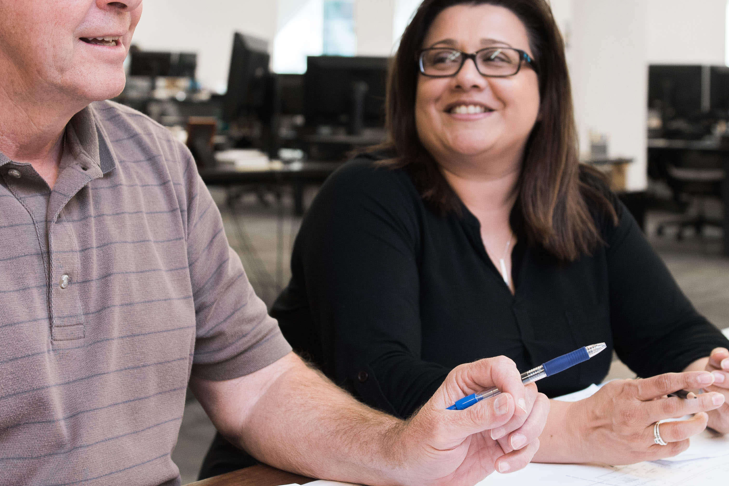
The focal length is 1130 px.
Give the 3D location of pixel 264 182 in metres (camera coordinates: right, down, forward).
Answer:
(-0.47, -0.29, 5.42)

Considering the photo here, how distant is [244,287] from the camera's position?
4.66 feet

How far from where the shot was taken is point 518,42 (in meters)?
1.95

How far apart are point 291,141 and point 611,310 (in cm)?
859

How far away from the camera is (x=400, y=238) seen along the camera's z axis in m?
1.77

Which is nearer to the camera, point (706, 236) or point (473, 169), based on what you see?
point (473, 169)

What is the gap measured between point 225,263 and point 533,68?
797mm

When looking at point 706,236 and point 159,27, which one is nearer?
point 706,236

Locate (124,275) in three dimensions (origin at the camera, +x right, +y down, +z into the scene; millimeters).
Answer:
(-264, 36, 1262)

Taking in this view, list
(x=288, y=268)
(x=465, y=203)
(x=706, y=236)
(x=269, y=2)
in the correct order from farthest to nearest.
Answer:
(x=269, y=2), (x=706, y=236), (x=288, y=268), (x=465, y=203)

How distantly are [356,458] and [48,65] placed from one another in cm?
52

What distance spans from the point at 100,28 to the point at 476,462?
61cm

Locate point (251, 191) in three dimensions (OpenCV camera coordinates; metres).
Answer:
(-1.21, -0.56, 12.28)

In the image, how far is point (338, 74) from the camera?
19.8ft

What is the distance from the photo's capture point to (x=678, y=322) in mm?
1870

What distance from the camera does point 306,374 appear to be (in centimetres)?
139

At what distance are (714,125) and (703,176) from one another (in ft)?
3.10

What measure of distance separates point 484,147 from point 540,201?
0.13 meters

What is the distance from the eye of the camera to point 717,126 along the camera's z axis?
10.2m

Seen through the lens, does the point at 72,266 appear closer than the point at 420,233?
Yes

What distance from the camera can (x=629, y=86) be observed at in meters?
7.35

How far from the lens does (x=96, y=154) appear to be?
4.25 feet

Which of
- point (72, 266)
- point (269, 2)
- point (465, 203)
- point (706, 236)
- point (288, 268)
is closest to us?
point (72, 266)
